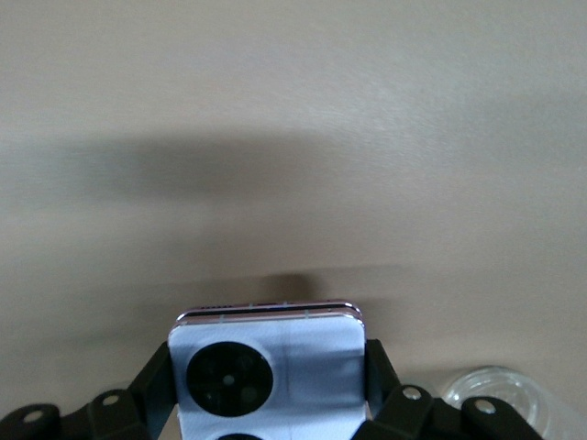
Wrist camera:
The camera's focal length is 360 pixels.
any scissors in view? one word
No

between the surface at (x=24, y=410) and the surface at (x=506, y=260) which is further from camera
surface at (x=506, y=260)

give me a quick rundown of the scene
A pale phone-like device with dark round lenses sits at the bottom centre, between two black gripper fingers. A clear round object is partly visible at the lower right. The rest is a plain, slightly shiny beige surface with blurry shadows.

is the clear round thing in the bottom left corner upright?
The clear round object is in the bottom right corner, not the bottom left.

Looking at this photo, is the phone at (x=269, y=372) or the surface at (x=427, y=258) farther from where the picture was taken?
surface at (x=427, y=258)

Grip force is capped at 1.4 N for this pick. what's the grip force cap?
1.4 N

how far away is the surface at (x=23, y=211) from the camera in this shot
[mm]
170

